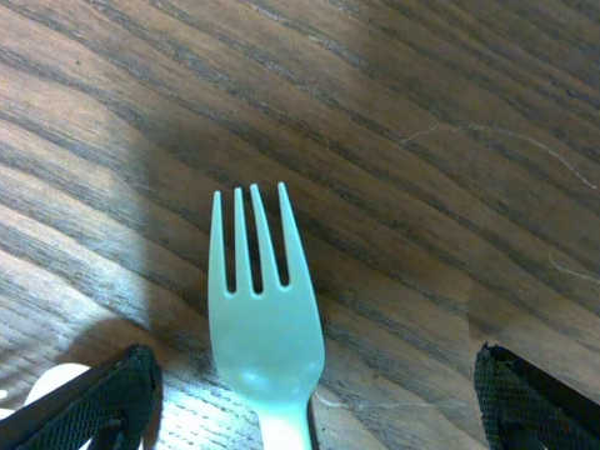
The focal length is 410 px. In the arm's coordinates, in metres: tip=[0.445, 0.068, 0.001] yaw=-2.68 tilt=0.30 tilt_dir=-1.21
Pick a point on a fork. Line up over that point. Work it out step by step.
Fork: pixel (268, 349)
Going straight down, the gripper lands at: (307, 368)
Error right in the image: about -0.009 m
Error up in the image: about 0.005 m
Image right, in the arm's axes = (cos(yaw), sin(yaw)) = (cos(-2.68), sin(-2.68)) = (-0.895, -0.445)
Image up, in the arm's axes = (-sin(yaw), cos(yaw)) = (0.445, -0.895)
Move = error right * image right + error up * image up = -0.009 * (-0.895, -0.445) + 0.005 * (0.445, -0.895) = (0.010, 0.000) m
New position = tip + move = (0.445, 0.068) + (0.010, 0.000) = (0.455, 0.068) m
Length of the move = sqrt(0.010^2 + 0.000^2) = 0.010 m
Lined up to begin with (within 0.02 m)? 0.010 < 0.02, so yes
